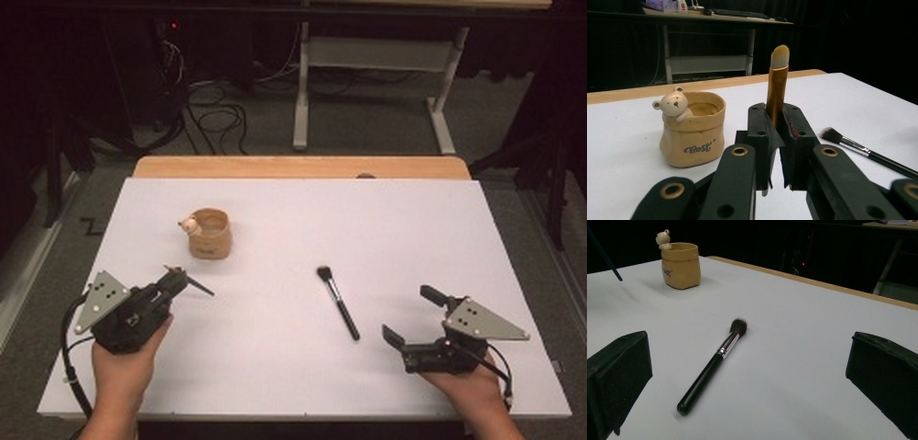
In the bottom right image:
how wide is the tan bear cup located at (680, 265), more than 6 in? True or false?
false
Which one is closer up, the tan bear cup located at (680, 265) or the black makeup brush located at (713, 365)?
the black makeup brush
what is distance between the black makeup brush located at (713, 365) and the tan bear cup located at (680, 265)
approx 9.8 in
